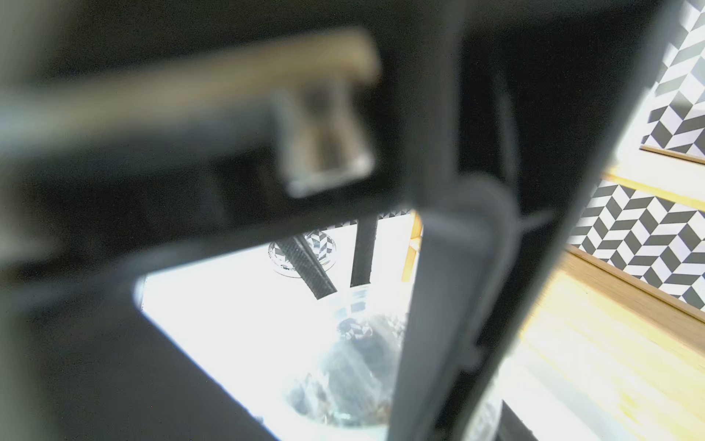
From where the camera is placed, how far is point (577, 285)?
0.275 m

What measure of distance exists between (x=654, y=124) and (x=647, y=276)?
232mm

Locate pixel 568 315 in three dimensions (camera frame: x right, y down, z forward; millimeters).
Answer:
(190, 76, 239)

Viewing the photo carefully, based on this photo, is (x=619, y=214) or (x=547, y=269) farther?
(x=619, y=214)

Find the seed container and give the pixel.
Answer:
(355, 367)

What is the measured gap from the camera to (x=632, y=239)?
42.3cm

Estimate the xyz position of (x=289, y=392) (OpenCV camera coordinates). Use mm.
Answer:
(-27, 48, 79)

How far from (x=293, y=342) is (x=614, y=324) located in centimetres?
30.7

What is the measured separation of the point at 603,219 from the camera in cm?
45.0

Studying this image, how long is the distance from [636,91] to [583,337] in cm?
25.9

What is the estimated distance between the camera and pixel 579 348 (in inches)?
8.25

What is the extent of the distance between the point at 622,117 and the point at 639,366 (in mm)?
277

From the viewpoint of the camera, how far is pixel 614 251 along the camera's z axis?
0.442 meters

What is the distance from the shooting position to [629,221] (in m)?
0.423

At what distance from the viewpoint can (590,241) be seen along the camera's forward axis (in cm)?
46.8

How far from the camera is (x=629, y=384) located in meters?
0.189
